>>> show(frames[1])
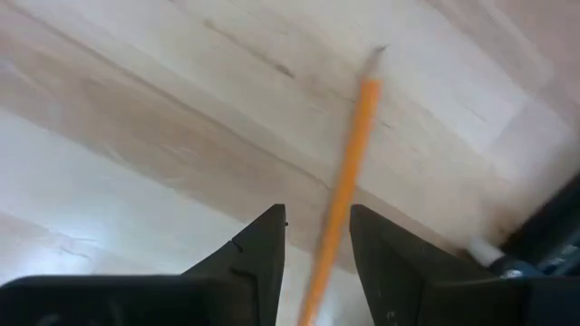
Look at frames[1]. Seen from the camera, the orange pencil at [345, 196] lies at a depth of 137 millimetres.
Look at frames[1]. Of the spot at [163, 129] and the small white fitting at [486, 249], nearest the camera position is the spot at [163, 129].
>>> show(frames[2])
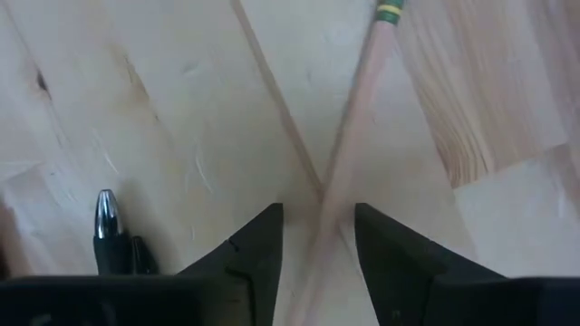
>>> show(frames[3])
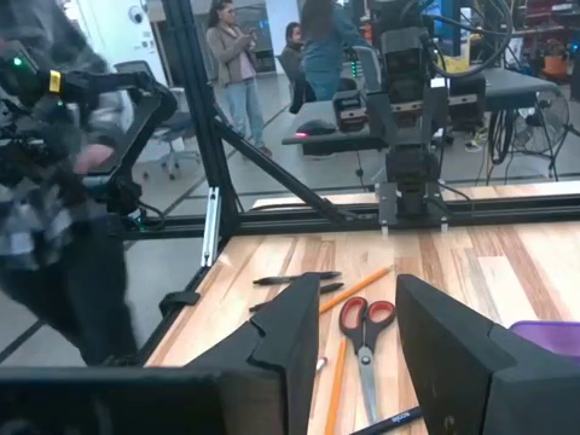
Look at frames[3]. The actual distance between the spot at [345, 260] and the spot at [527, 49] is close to 4966 millimetres.
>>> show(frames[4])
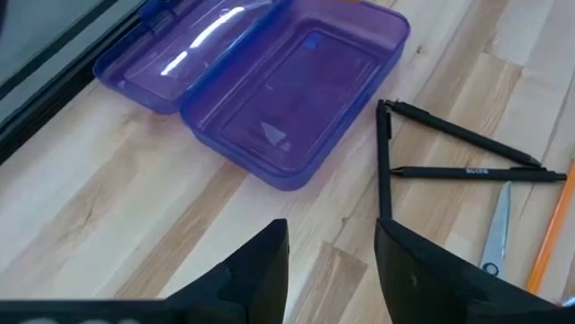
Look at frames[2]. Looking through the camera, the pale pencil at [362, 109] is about 101 millimetres away.
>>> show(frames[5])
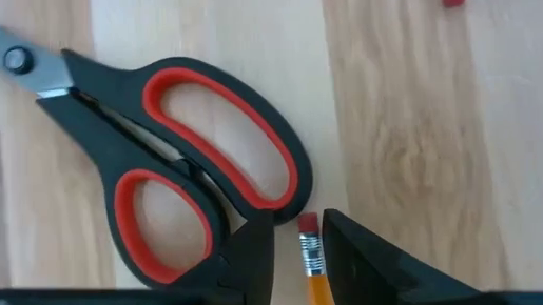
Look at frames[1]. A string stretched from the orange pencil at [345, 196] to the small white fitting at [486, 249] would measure 87 millimetres.
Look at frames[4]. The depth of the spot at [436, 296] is 68 millimetres.
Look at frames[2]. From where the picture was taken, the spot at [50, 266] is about 114 millimetres away.
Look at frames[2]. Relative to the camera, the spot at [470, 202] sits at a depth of 105 millimetres.
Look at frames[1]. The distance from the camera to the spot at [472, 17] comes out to 111 millimetres.
